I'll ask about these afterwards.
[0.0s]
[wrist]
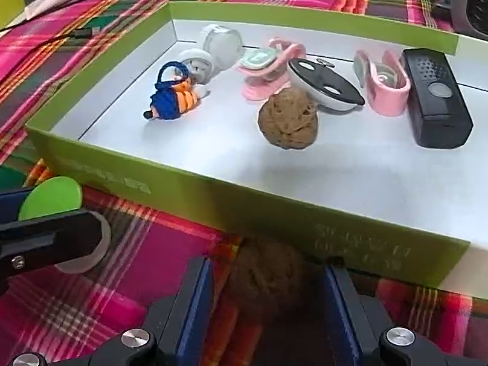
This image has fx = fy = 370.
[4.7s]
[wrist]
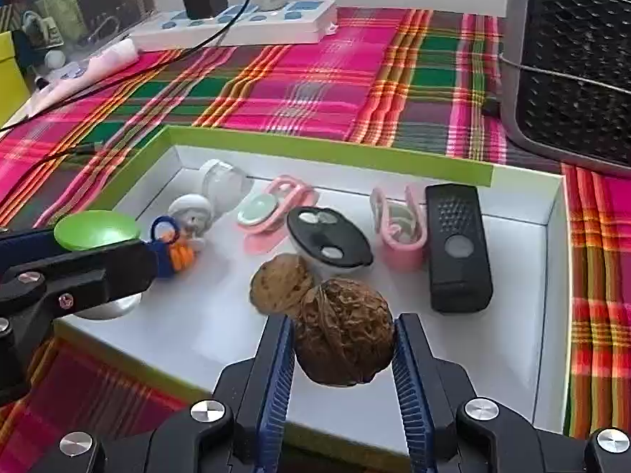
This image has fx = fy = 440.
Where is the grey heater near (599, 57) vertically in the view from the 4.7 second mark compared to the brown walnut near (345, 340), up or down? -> Up.
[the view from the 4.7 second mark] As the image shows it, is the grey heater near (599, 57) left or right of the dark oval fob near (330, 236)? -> Right.
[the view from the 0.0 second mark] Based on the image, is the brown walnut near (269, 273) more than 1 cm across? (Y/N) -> Y.
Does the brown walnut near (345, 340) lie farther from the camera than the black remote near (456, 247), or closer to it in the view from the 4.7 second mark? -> Closer.
